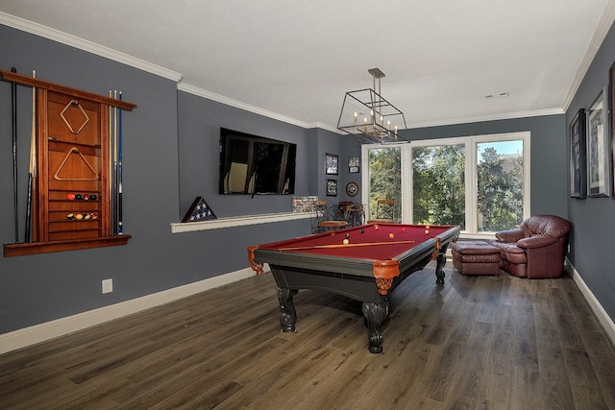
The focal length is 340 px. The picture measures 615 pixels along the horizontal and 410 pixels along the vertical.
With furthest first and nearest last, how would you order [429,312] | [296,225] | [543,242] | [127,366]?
[296,225] → [543,242] → [429,312] → [127,366]

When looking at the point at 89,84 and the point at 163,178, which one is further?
the point at 163,178

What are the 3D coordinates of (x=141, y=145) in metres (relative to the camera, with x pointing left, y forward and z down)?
(1.80, 3.73, -0.65)

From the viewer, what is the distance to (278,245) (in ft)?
10.5

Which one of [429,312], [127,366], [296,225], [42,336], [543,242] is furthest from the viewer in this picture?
[296,225]

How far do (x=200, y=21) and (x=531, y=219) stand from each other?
224 inches

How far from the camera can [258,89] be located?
4.73 m

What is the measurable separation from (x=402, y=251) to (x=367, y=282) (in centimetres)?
60

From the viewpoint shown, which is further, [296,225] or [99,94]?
[296,225]

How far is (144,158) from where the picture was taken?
12.3 feet

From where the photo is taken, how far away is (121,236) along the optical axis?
349 cm

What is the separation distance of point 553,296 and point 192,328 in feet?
13.3

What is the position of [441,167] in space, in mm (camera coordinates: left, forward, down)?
(-2711, 6953, -758)

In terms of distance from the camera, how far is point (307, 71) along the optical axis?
404 centimetres

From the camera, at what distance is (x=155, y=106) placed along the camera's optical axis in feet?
12.8

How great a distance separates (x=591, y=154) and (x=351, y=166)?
4.70m

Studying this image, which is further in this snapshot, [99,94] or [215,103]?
[215,103]

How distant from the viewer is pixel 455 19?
2.88 m

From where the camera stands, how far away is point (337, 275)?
269cm

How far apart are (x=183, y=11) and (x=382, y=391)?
10.3 feet

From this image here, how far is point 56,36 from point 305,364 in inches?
138

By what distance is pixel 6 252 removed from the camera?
276cm

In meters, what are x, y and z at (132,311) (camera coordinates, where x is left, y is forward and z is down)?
(1.85, 3.62, 1.12)
